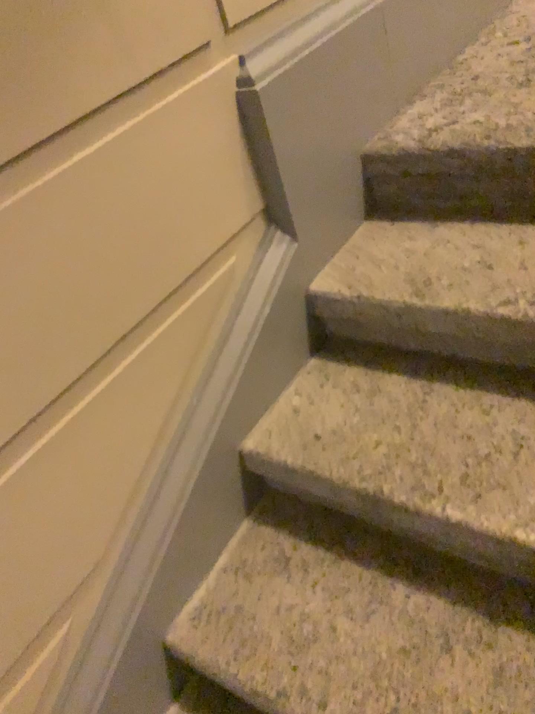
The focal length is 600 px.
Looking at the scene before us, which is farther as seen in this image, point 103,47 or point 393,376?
point 393,376

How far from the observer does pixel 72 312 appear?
882 millimetres

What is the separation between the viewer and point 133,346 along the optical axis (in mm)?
996

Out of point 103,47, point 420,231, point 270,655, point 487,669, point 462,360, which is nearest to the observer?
point 103,47

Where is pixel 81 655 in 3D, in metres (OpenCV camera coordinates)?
(-0.31, 0.51, 1.01)

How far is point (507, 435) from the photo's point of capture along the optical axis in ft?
3.37

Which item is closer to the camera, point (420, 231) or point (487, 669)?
point (487, 669)

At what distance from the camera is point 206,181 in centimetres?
106

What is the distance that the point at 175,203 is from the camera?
1011 millimetres

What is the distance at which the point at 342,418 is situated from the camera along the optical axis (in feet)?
3.82

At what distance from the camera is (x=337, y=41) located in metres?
1.24

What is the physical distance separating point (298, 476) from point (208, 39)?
2.59 feet

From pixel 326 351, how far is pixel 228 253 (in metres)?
0.34

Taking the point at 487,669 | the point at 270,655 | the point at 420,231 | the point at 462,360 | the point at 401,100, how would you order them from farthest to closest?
1. the point at 401,100
2. the point at 420,231
3. the point at 462,360
4. the point at 270,655
5. the point at 487,669

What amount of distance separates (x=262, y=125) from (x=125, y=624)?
3.02ft

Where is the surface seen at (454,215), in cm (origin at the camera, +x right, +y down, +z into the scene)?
(42, -30, 134)

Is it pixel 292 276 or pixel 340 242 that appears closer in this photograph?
pixel 292 276

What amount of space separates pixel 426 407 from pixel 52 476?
67cm

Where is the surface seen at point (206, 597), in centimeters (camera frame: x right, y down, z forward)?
(-11, 47, 113)

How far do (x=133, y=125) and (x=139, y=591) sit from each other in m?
0.78

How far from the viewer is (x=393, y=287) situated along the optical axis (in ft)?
3.91

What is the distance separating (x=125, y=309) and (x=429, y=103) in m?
0.97

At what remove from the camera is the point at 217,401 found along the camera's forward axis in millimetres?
1139
